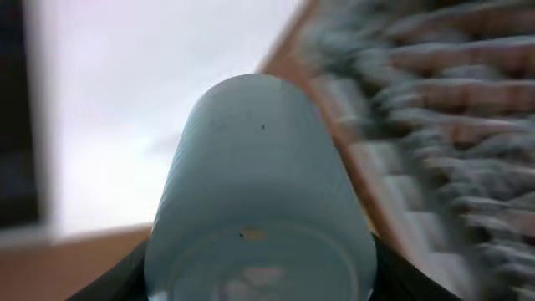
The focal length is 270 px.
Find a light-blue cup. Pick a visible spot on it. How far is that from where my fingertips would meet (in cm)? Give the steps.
Where the fingertips would meet: pixel (264, 248), depth ≈ 9.5 cm
Light-blue cup: pixel (261, 237), depth ≈ 6.6 cm
Forward = object depth - fingertip depth = 6.6 - 9.5 = -2.9 cm
Right of the fingertips ≈ -0.1 cm
Down from the fingertips ≈ -1.3 cm
Distance = √(forward² + right² + down²) = √((-2.9)² + (-0.1)² + (-1.3)²) = 3.2 cm
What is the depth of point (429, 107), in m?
0.306
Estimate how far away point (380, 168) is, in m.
0.256
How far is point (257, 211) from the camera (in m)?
0.063
